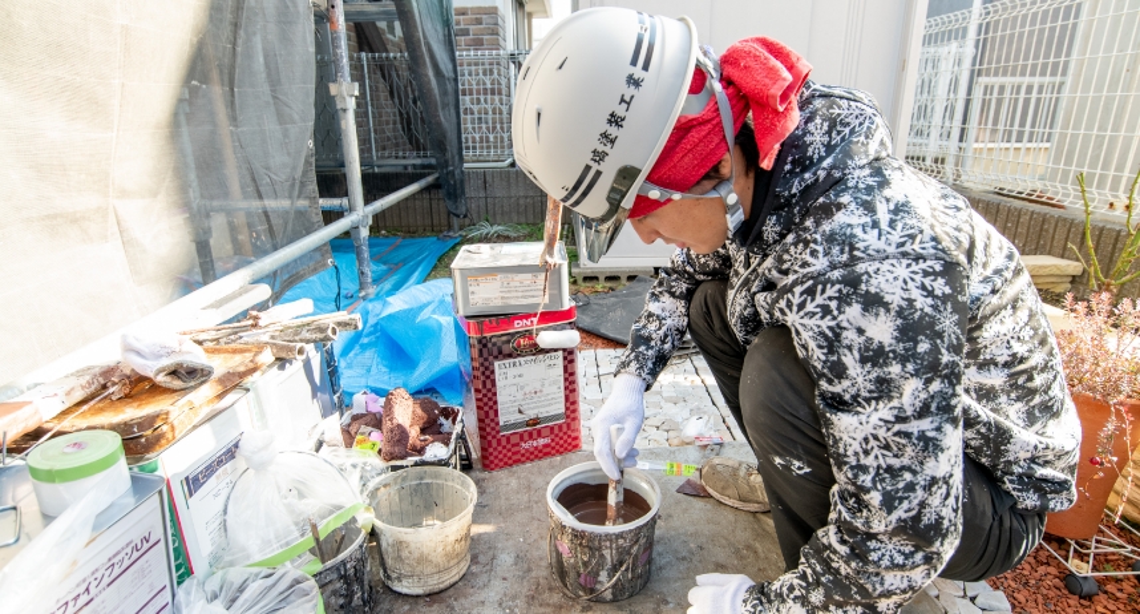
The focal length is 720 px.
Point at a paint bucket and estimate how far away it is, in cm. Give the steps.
Pixel: (601, 544)
Opposite edges: (599, 601), (601, 467)
Size in the image = sqrt((601 - 599)**2 + (601 - 467)**2) = 134 px
Actual size ~ 20.7 cm
Distance = focal length * actual size / size in the image = 720 * 20.7 / 134 = 111.2 cm
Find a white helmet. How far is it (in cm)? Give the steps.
Pixel: (610, 112)
Opposite edges: (589, 258), (642, 13)
Size in the image = sqrt((642 - 589)**2 + (258 - 13)**2) = 251 px
Actual size ~ 29.2 cm
Distance = focal length * actual size / size in the image = 720 * 29.2 / 251 = 83.8 cm
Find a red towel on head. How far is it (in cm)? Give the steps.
Pixel: (746, 92)
Opposite edges: (630, 215), (796, 53)
Size in the image = sqrt((796 - 630)**2 + (215 - 53)**2) = 232 px
Actual size ~ 26.5 cm
Distance = focal length * actual size / size in the image = 720 * 26.5 / 232 = 82.2 cm
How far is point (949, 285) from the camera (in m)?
0.747
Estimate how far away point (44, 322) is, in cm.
115.8
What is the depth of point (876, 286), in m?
0.746
